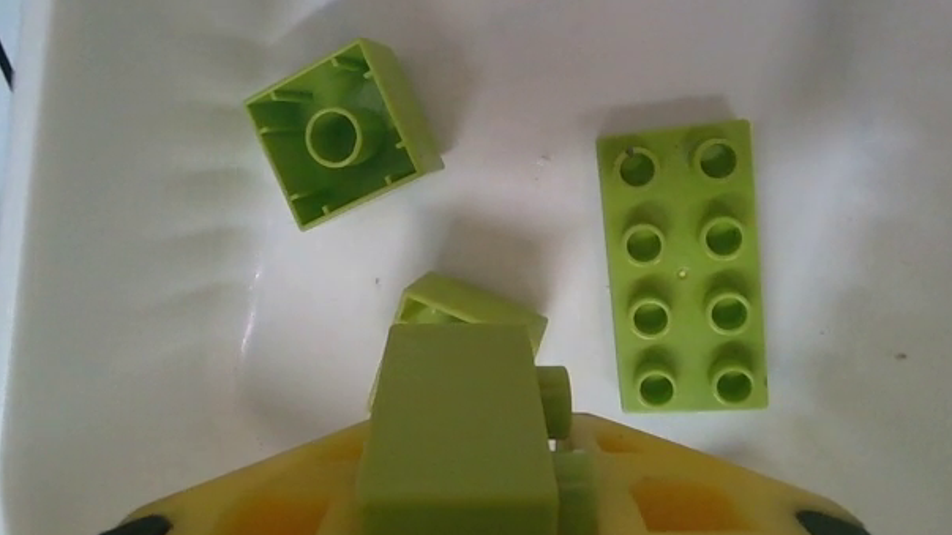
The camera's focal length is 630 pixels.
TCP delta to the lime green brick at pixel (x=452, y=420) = Left 3 millimetres / up 23 millimetres / back 17 millimetres.
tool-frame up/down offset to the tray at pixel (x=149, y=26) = Up 54 millimetres.
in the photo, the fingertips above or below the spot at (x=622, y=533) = Above.
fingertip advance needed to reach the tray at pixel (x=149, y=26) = 50 millimetres.
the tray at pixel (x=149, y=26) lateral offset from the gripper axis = Left 60 millimetres.
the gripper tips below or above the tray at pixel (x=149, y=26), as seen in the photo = Below.
